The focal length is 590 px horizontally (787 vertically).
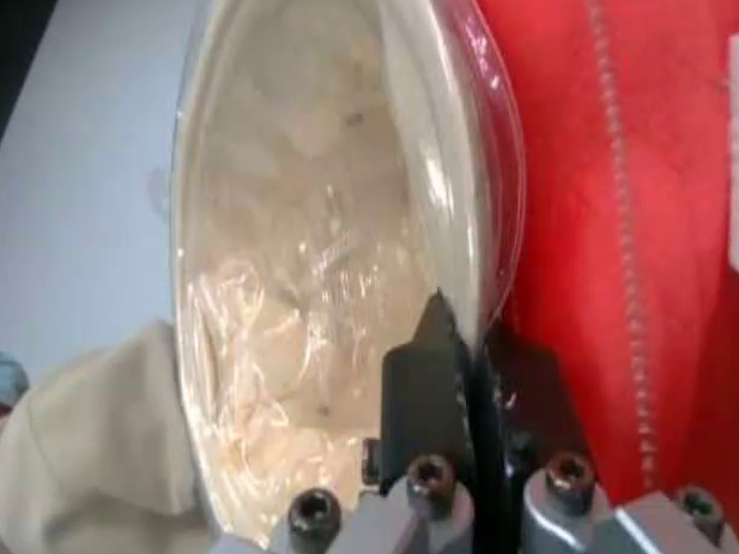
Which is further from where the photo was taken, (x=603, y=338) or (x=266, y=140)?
(x=266, y=140)

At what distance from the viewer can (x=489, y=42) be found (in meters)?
0.136

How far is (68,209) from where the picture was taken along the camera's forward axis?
3829 millimetres

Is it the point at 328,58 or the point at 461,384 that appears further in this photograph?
the point at 328,58

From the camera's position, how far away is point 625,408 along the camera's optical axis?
12.9 cm

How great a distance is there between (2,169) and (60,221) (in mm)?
522

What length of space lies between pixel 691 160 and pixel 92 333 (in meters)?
3.647

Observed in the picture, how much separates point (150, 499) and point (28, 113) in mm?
4081

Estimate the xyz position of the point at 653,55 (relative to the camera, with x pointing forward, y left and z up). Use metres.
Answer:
(0.127, -0.063, 0.037)

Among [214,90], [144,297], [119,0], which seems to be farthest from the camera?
[119,0]

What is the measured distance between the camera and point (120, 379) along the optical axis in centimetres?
81.2

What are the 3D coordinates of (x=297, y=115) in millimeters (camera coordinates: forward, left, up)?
(205, 24, 41)

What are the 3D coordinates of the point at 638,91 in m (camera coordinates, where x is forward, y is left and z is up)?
(0.129, -0.060, 0.031)

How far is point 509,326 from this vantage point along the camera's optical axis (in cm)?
13.1

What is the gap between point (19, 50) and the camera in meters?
4.320

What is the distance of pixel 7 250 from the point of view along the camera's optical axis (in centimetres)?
367.5

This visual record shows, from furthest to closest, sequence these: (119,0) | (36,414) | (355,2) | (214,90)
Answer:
(119,0) → (36,414) → (214,90) → (355,2)

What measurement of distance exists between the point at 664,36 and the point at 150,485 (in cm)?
76.5

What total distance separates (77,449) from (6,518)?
0.433ft

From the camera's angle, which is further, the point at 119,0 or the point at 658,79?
the point at 119,0

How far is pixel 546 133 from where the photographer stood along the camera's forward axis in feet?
0.448

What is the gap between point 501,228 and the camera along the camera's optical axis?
5.21 inches

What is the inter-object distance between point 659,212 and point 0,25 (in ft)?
16.390
